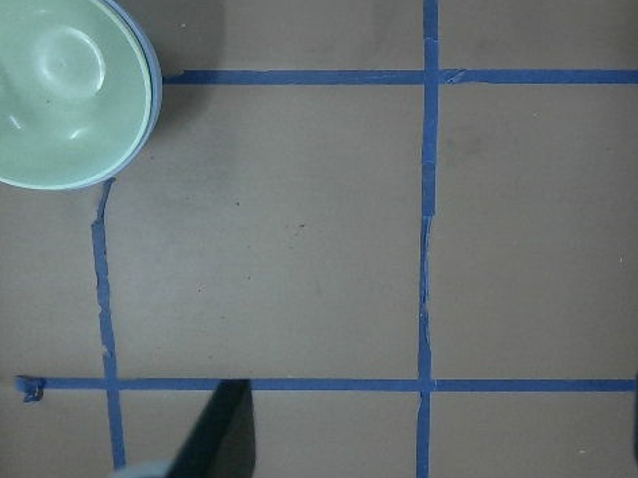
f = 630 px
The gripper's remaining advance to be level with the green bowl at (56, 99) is 0.29 meters.
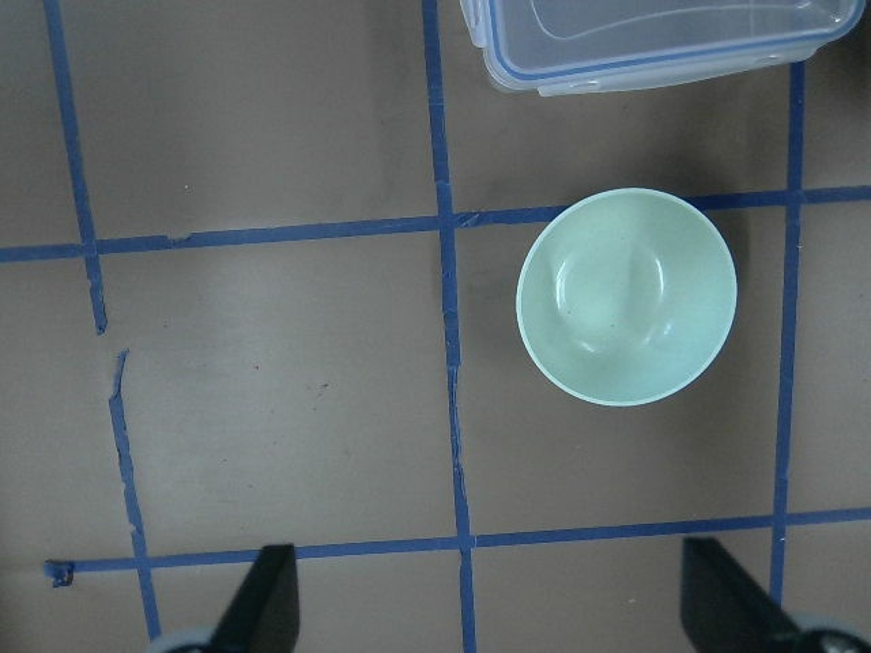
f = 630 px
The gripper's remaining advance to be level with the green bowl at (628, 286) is 0.29 meters.
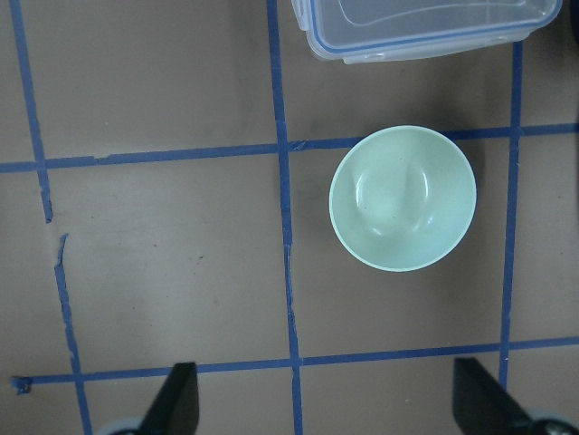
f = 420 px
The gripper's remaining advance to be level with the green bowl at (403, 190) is 0.29 meters.
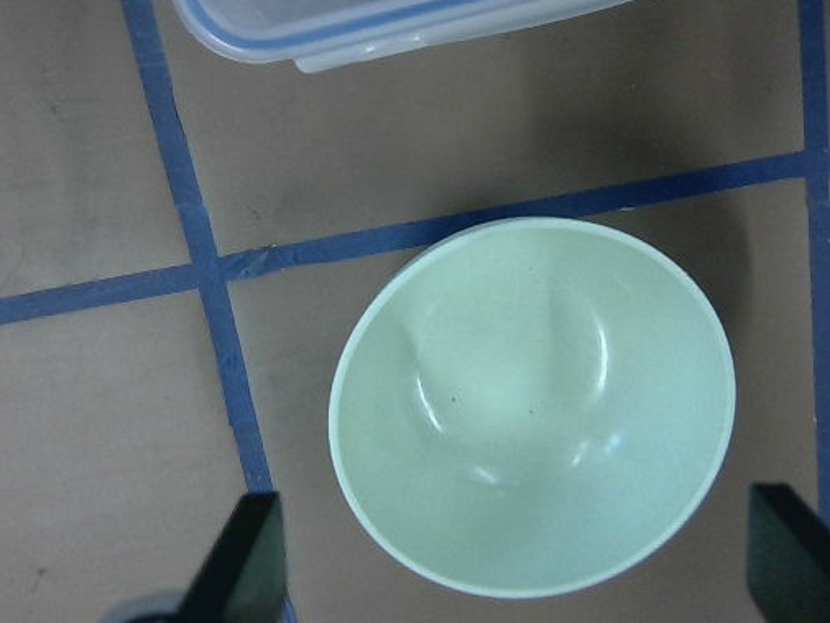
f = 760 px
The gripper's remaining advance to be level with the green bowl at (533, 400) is 0.15 meters.
